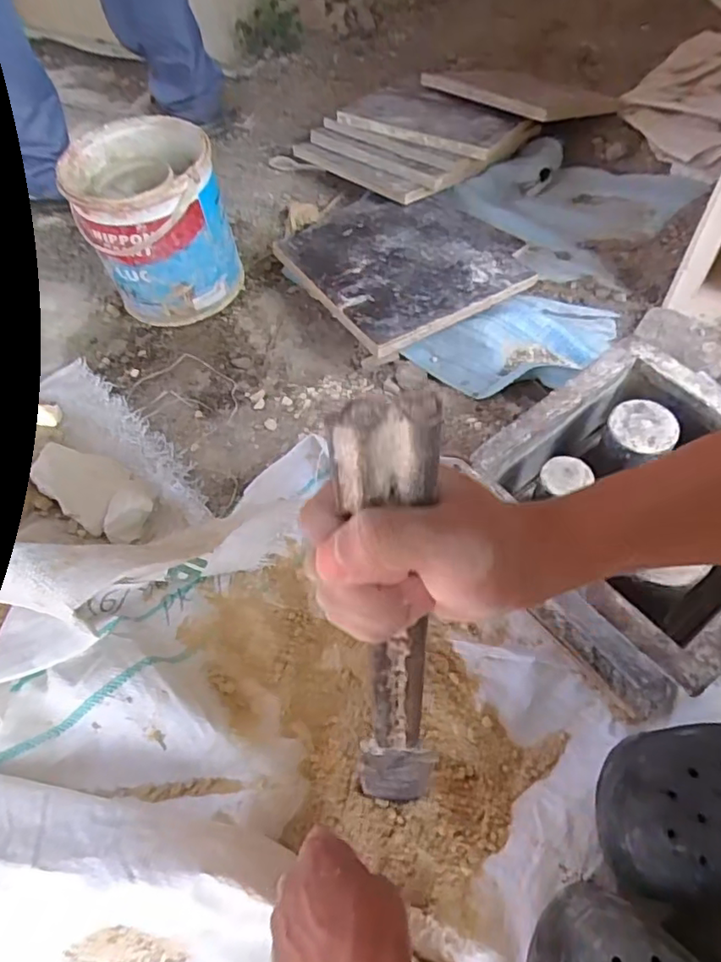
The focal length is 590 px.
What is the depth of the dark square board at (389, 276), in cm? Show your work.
Edge pixels: (273, 247), (536, 281)
Real size: about 35.6 cm
Apparent size = sqrt((536 - 273)^2 + (281 - 247)^2) = 265 px
Distance from the camera = focal length * real size / apparent size = 590 * 35.6 / 265 = 79.3 cm
